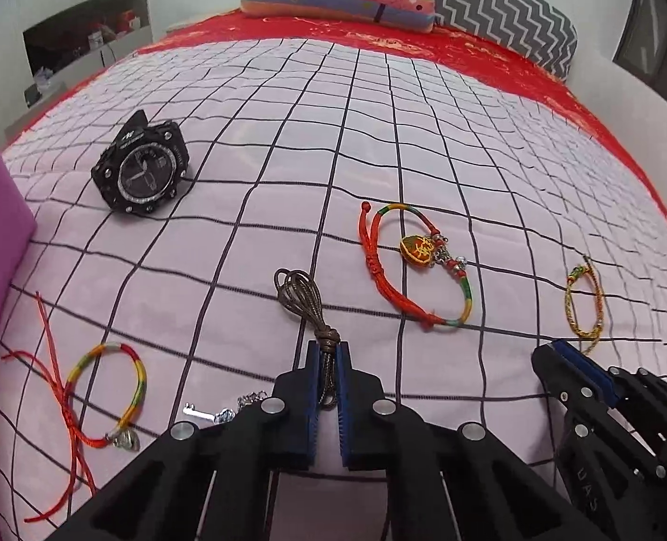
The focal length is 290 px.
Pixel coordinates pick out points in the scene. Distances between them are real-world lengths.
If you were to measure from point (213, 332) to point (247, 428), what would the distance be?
61mm

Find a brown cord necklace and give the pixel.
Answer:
(301, 294)

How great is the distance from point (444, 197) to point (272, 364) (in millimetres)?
151

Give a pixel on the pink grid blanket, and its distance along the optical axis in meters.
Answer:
(375, 127), 0.226 meters

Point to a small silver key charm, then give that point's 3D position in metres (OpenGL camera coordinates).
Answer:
[207, 416], at (-0.050, -0.058, -0.097)

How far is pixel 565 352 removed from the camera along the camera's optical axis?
4.67 inches

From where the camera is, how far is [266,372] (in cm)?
11.2

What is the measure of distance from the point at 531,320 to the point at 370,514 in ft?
0.438

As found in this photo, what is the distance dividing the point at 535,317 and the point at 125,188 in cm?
25.3

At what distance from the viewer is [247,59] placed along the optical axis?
12.59 inches

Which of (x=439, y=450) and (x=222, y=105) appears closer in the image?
(x=439, y=450)

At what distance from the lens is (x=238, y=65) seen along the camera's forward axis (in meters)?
0.301

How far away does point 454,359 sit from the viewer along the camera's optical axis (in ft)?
0.408

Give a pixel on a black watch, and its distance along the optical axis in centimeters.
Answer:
(143, 169), 13.6 centimeters

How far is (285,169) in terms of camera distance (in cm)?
18.0

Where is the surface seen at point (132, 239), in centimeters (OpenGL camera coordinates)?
(-11.5, 1.9, -13.7)

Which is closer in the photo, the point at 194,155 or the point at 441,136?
the point at 194,155

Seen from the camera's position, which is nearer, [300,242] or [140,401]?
[140,401]

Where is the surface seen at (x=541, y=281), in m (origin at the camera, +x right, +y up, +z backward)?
(0.137, -0.006, -0.155)

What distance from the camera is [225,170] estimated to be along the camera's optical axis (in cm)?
17.6

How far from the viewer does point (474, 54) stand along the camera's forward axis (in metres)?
0.678
